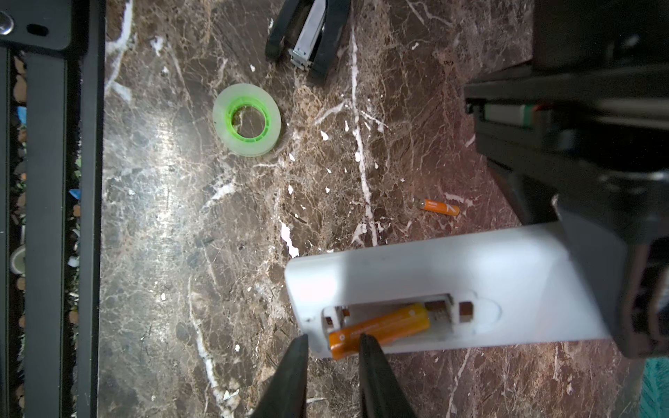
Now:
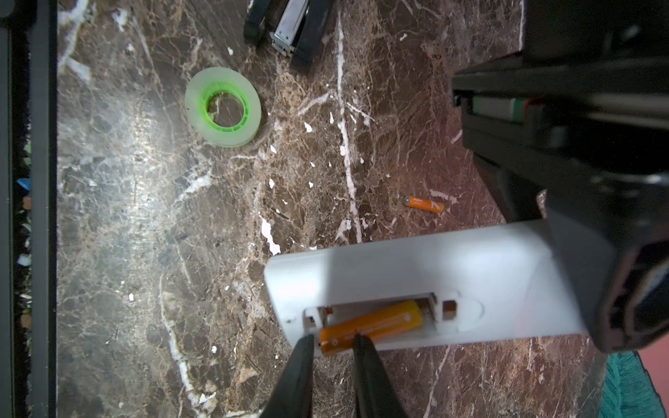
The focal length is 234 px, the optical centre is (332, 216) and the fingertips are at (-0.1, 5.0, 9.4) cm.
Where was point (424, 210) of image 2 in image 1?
[439, 214]
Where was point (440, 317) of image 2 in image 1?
[457, 319]
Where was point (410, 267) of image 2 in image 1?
[425, 269]
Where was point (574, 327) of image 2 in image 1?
[596, 330]
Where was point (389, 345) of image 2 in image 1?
[406, 347]
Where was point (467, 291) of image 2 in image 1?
[483, 292]
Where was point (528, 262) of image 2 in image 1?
[544, 264]
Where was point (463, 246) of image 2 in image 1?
[478, 247]
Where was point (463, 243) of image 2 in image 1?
[479, 245]
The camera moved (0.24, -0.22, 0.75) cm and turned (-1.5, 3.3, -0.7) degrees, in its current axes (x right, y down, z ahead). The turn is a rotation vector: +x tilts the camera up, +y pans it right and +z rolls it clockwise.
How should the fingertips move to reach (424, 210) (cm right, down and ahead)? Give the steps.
Same point in image 1: (439, 214)
Lens distortion: small
Corrected for the turn = (439, 214) rotated by (1.5, -3.3, 0.7) degrees = (423, 209)
Shift in x = 423 - 424 = -1 px, too small to triangulate
Depth ≈ 25.0 cm
Right of the camera = (x - centre x) × depth / focal length = (424 - 332) × 25.0 / 234 = 9.8 cm
Down from the camera = (y - centre y) × depth / focal length = (210 - 216) × 25.0 / 234 = -0.6 cm
Offset = (right, down, depth) - fingertips = (9.8, -0.6, 25.0) - (-0.1, 5.0, 9.4) = (9.9, -5.6, 15.6) cm
If I closed now, would that point be between the fingertips? no
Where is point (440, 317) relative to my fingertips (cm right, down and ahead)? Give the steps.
Same point in image 1: (457, 319)
Lens distortion: small
Corrected for the turn = (457, 319) rotated by (1.5, -3.3, 0.7) degrees = (438, 310)
Shift in y = 310 - 317 = -7 px, too small to triangulate
Depth ≈ 9.2 cm
Right of the camera ≈ 4.3 cm
Down from the camera ≈ 3.7 cm
Offset = (right, down, depth) - fingertips = (4.3, 3.7, 9.2) - (-0.1, 5.0, 9.4) = (4.4, -1.3, -0.2) cm
If I closed now, would that point be between the fingertips? maybe
